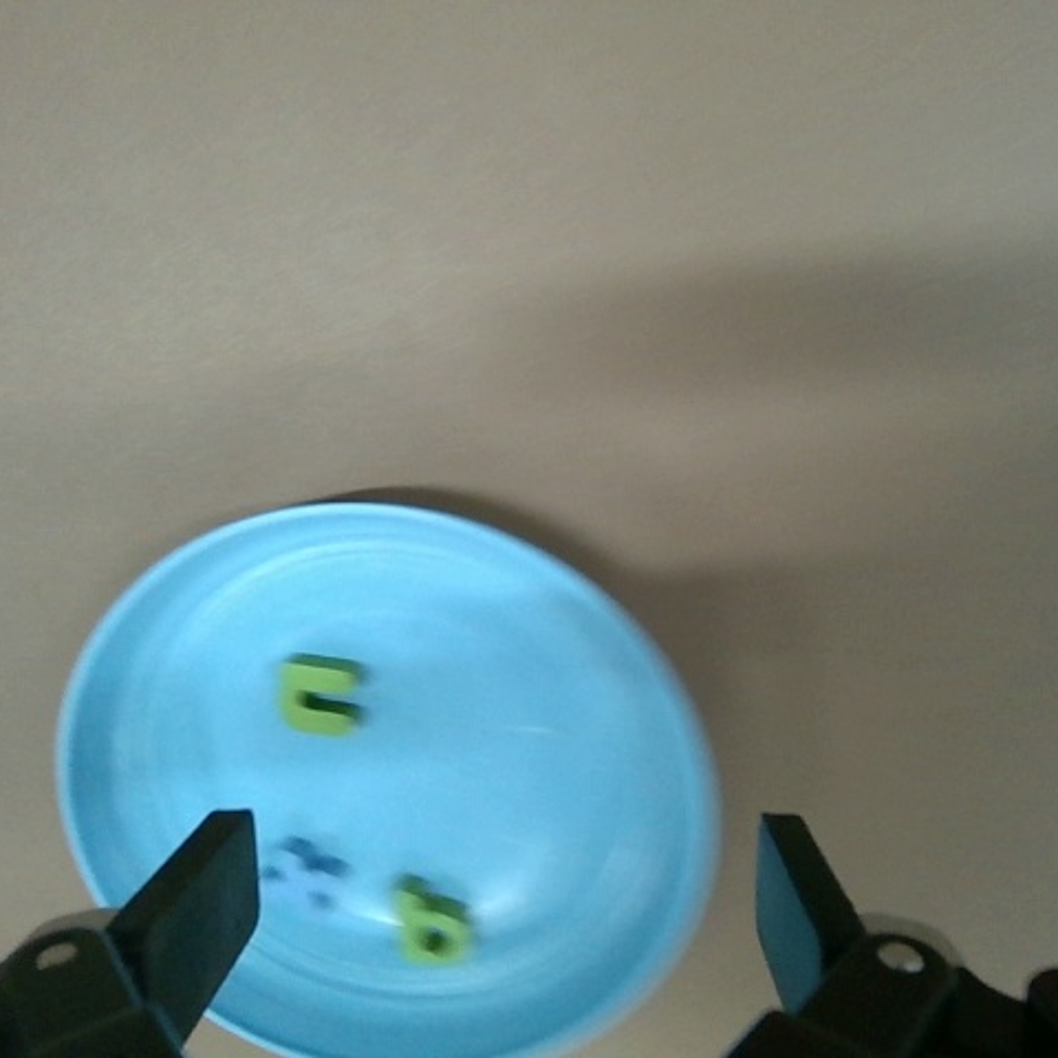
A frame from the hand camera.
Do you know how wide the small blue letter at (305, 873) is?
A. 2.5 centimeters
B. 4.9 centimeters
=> A
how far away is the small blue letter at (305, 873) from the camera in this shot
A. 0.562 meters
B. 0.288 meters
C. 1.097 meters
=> B
